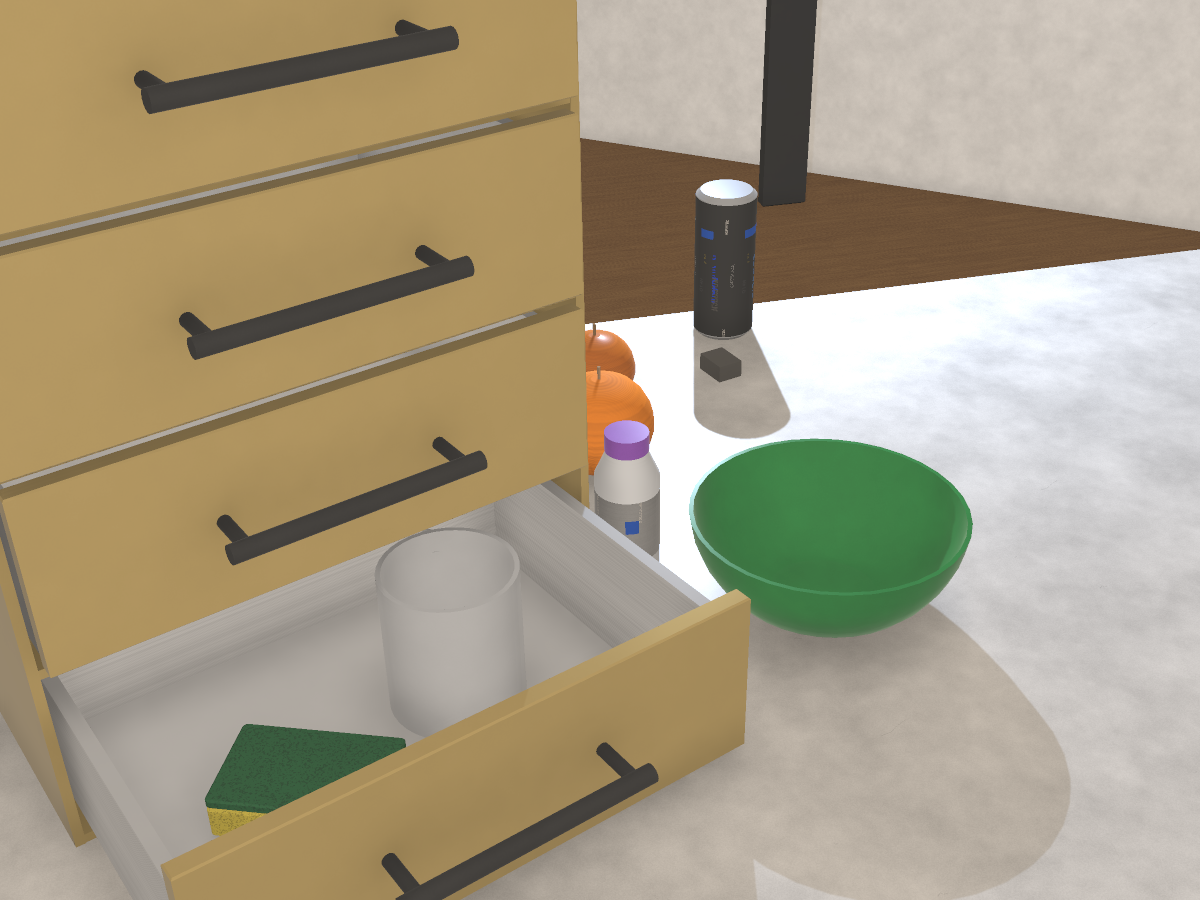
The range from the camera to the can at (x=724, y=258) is 125.2 cm.
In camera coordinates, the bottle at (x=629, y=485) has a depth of 95.4 cm.
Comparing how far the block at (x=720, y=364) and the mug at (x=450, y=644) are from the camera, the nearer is the mug.
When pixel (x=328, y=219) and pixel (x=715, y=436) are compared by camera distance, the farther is pixel (x=715, y=436).
